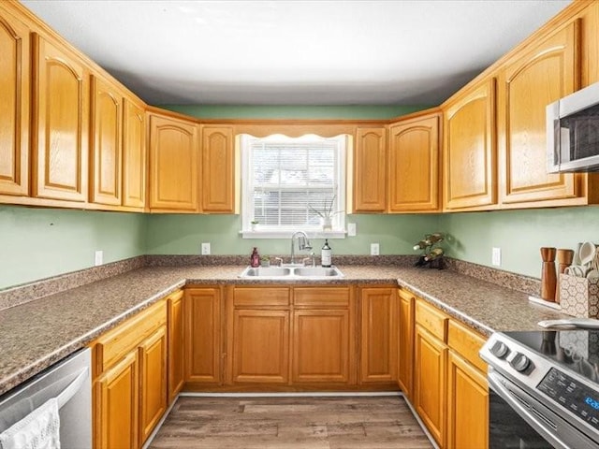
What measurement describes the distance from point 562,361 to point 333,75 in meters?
2.27

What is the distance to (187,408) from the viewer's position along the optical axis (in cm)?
246

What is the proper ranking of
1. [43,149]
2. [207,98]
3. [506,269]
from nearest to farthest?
[43,149]
[506,269]
[207,98]

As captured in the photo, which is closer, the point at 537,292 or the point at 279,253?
the point at 537,292

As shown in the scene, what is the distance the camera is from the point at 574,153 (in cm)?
126

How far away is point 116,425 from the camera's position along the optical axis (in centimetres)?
157

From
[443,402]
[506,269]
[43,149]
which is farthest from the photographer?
[506,269]

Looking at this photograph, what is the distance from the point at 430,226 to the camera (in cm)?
330

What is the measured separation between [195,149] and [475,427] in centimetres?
263

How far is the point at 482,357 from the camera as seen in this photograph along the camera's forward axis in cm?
132

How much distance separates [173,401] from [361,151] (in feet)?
7.85

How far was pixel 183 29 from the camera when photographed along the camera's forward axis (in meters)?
2.04

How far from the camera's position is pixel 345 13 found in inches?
74.5

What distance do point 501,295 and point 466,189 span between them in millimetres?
697

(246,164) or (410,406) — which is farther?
(246,164)

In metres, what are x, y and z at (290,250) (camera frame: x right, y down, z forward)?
(-0.08, 0.24, 3.27)

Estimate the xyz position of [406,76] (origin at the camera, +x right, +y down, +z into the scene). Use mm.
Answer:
(814, -1127, 2662)

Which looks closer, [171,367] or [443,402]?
[443,402]

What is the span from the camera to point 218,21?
1.97 meters

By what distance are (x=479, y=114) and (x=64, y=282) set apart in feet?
8.84

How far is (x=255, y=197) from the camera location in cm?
336

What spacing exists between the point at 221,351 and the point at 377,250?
1640 mm

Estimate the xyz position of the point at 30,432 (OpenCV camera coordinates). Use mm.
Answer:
(-750, 580, 977)
